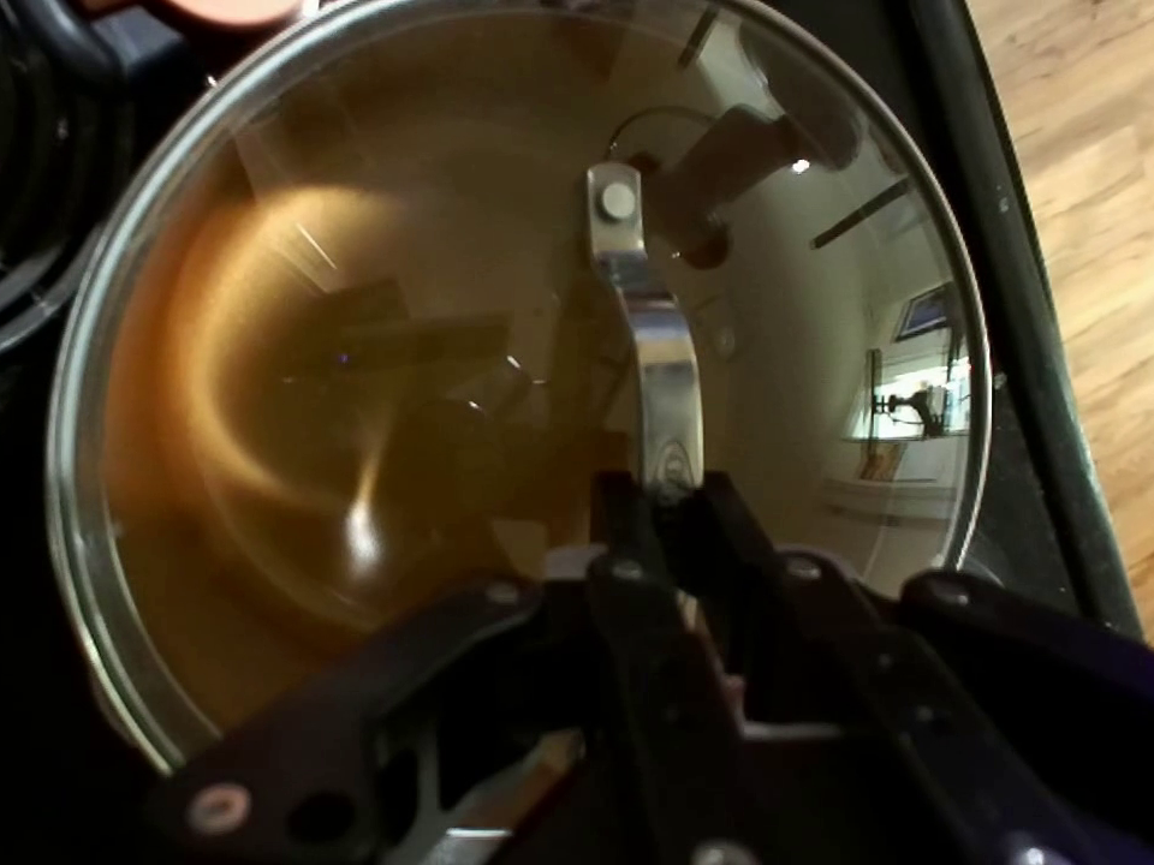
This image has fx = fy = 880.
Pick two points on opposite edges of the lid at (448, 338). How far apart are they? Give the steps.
Actual size ≈ 20.9 cm
Edge pixels: (52, 434), (950, 217)
Size in the image = √((950 - 52)² + (434 - 217)²) = 924 px
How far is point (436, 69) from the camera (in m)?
0.201
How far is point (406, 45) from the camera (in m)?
0.193
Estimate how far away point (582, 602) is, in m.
0.127
